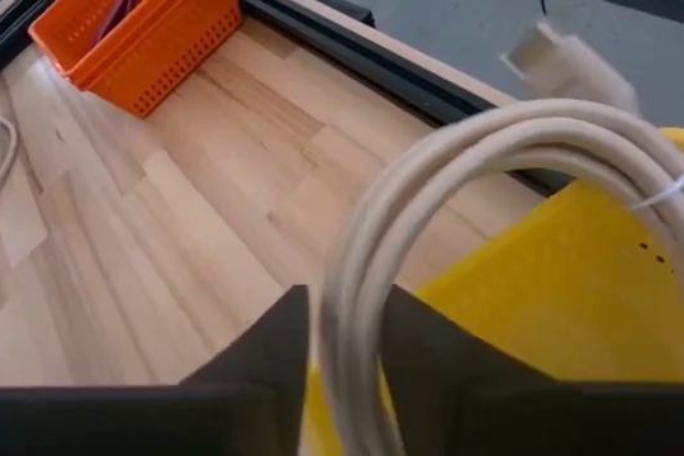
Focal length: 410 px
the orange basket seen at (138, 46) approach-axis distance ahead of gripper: 240 millimeters
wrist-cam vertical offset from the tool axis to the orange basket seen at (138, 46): 78 millimeters up
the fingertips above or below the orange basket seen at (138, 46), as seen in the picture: below
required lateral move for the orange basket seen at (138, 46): left
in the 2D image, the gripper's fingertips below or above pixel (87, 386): above
